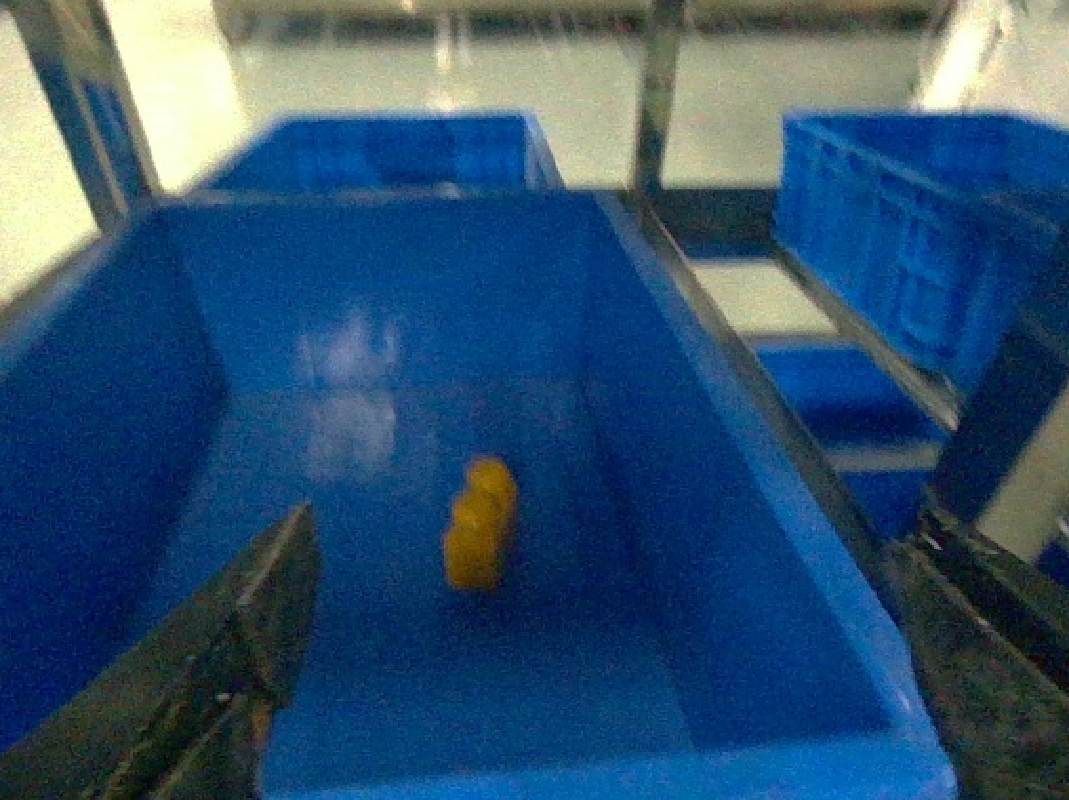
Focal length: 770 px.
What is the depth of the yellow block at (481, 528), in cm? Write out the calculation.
Physical size ~ 7.9 cm
Edge pixels: (466, 590), (498, 460)
Apparent size = sqrt((498 - 466)**2 + (590 - 460)**2) = 134 px
Distance from the camera = focal length * physical size / apparent size = 770 * 7.9 / 134 = 45.4 cm
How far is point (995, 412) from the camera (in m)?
0.298
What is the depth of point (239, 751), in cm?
8.0
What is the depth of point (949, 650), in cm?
9.0
